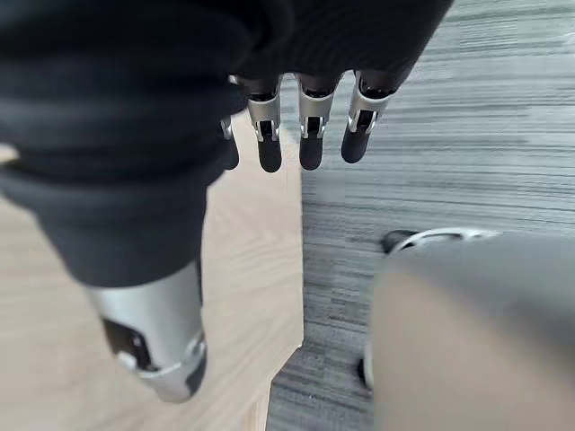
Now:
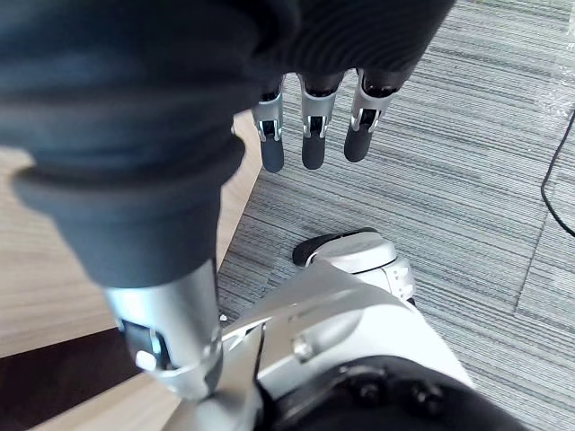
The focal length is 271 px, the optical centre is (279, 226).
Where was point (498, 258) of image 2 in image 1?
[572, 221]
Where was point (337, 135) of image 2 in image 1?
hidden
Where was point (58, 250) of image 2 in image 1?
hidden
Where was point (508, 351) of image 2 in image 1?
out of view
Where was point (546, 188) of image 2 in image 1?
out of view
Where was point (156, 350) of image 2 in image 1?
on the gripper
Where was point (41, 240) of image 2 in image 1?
hidden
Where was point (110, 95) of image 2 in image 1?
on the gripper
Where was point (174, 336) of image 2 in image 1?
on the gripper
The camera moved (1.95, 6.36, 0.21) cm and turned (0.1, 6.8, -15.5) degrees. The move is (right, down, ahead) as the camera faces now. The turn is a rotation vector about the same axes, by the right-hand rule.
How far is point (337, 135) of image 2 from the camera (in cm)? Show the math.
Same point in image 1: hidden, so can't triangulate
Depth by eye ≈ 63.9 cm
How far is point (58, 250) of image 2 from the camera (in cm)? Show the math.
Same point in image 1: hidden, so can't triangulate
Depth by eye ≈ 24.4 cm
